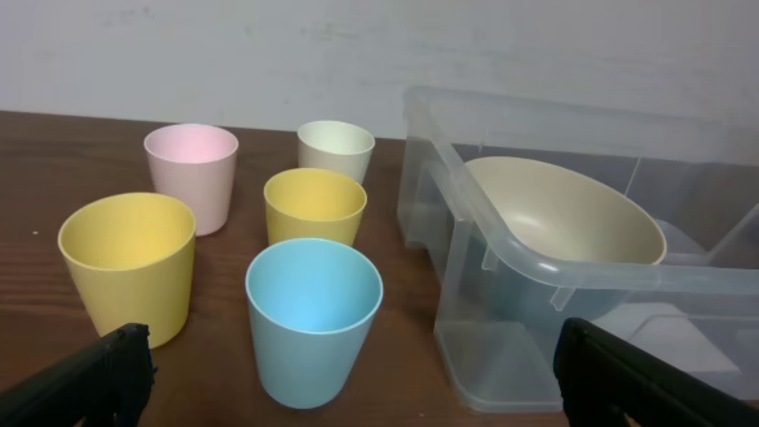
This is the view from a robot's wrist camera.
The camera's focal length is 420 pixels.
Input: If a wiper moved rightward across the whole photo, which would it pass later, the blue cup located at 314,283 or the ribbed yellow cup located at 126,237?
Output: the blue cup
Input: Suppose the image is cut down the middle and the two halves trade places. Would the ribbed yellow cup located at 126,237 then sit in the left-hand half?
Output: no
